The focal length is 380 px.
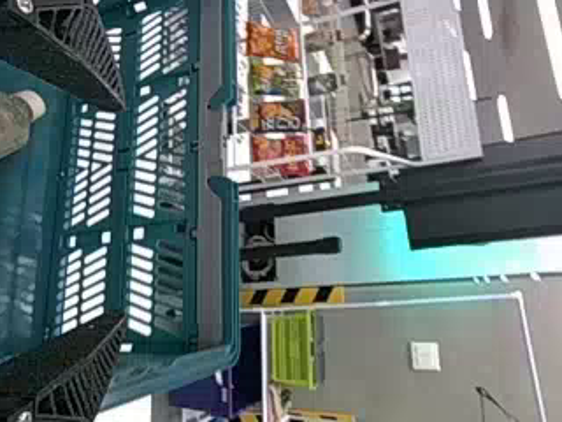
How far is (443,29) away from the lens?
1427 mm

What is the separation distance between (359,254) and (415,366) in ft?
1.990

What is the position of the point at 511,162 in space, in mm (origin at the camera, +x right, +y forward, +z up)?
(737, 1212, 154)

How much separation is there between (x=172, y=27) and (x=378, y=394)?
1.906m

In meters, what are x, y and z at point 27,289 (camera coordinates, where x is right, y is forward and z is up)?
(-0.282, 0.420, -0.087)

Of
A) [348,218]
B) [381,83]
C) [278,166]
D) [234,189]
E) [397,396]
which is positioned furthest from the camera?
[381,83]

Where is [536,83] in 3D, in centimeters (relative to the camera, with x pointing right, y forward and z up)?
(291.5, 431.5, 145.4)

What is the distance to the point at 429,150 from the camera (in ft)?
4.457

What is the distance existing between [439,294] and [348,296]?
1.495 ft

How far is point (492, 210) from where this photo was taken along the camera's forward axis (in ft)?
4.045

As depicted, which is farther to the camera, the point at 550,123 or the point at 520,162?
the point at 550,123

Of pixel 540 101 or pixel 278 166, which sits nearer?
pixel 278 166

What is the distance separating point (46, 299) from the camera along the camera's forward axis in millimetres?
437

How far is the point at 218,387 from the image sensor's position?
1.578 meters

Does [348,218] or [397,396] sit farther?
[348,218]

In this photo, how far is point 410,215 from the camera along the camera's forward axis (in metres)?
1.308

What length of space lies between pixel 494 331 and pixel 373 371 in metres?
0.598

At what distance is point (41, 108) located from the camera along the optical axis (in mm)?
411

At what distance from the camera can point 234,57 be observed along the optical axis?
0.419 meters

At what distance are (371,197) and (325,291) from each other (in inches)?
36.12

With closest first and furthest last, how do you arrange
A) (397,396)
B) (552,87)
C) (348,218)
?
(397,396)
(348,218)
(552,87)

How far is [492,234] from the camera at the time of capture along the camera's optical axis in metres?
1.271

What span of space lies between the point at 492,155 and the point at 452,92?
0.275 metres
